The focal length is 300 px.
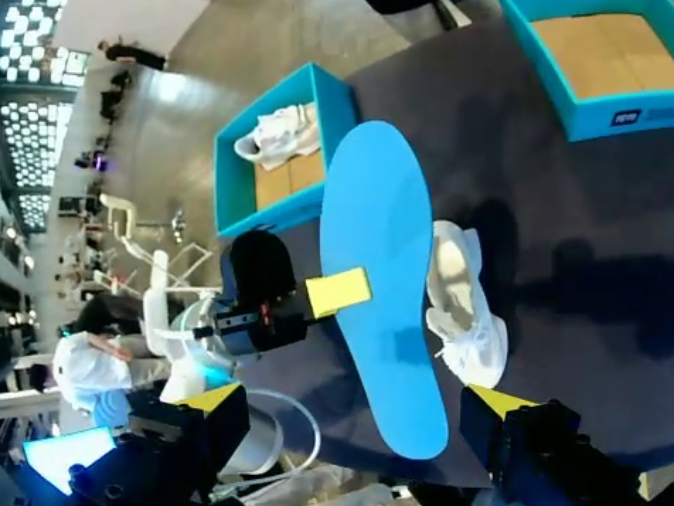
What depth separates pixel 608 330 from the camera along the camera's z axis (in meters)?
0.322

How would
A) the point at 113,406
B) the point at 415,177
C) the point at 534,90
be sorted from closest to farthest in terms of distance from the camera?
the point at 415,177, the point at 534,90, the point at 113,406

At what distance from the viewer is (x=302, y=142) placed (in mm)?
665

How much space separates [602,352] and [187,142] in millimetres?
3730

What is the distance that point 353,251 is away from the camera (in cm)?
20.2

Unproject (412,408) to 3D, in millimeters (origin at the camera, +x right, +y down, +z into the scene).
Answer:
(53, 110, 187)

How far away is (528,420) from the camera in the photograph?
2.58 inches

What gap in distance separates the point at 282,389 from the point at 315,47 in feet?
7.216

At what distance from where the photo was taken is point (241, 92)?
237.0 centimetres

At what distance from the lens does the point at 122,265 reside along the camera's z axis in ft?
14.504

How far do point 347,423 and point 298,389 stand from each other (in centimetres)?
17.0

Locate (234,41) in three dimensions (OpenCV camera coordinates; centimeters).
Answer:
(-119.2, -242.2, 262.6)

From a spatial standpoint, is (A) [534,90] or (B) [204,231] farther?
(B) [204,231]

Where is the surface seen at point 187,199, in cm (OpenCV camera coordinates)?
(-157.7, -59.3, 284.4)

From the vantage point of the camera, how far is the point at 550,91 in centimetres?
36.2

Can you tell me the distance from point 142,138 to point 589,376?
19.756 feet

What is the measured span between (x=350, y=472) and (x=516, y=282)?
1.611m

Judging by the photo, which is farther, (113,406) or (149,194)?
(149,194)

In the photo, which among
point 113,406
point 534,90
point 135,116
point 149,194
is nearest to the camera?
point 534,90

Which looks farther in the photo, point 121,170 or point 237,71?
point 121,170

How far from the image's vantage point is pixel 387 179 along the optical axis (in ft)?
0.615

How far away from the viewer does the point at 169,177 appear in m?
3.236

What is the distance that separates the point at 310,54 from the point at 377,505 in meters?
2.911
